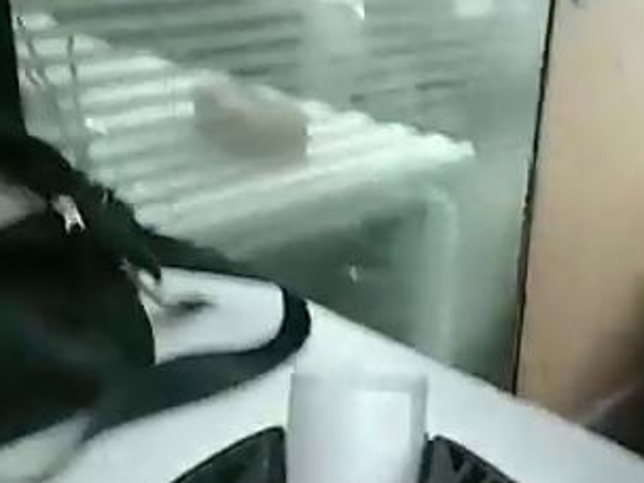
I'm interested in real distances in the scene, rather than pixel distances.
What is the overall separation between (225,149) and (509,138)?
1.357ft

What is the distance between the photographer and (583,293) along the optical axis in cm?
138.6

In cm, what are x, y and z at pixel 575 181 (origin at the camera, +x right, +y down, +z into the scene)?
(34.5, -8.3, 128.9)

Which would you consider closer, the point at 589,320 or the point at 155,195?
the point at 155,195

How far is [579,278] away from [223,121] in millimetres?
650

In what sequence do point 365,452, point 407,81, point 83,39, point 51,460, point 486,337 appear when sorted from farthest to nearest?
point 486,337, point 407,81, point 83,39, point 51,460, point 365,452

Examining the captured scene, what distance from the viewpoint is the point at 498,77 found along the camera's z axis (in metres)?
1.158

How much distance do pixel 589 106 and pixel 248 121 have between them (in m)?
0.518

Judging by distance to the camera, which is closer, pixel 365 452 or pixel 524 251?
pixel 365 452

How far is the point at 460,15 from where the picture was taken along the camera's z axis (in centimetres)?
108.5

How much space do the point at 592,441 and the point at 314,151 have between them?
20.31 inches

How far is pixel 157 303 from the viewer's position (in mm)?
806

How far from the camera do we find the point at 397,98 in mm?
1078

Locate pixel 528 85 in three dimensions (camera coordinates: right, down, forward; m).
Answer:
(0.258, -0.194, 1.193)

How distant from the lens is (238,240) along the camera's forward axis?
1.013 m

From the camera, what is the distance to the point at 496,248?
1.277m

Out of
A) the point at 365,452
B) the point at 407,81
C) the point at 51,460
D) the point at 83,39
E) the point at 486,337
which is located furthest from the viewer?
the point at 486,337

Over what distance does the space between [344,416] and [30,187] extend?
0.640 m

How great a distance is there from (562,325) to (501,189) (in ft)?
0.860

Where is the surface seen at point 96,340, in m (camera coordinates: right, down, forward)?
(-0.159, 0.070, 0.682)

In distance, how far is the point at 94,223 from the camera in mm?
694

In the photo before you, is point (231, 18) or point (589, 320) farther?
point (589, 320)

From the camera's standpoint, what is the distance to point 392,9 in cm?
102.7
